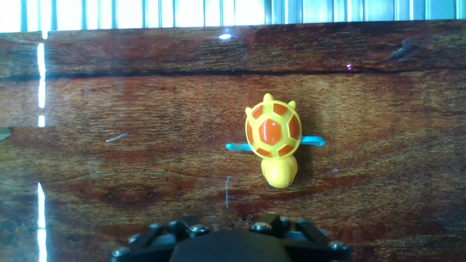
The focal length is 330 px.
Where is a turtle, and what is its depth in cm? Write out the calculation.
Position in the image: (274, 129)
Edge pixels: (273, 99), (273, 186)
Span in pixels = 186 − 99 = 87 px
Real span ≈ 10.4 cm
Distance from the camera = focal length × real span / span in pixels = 330 × 10.4 / 87 = 39.4 cm
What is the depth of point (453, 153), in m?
0.417
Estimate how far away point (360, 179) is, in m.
0.420
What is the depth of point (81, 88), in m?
0.426
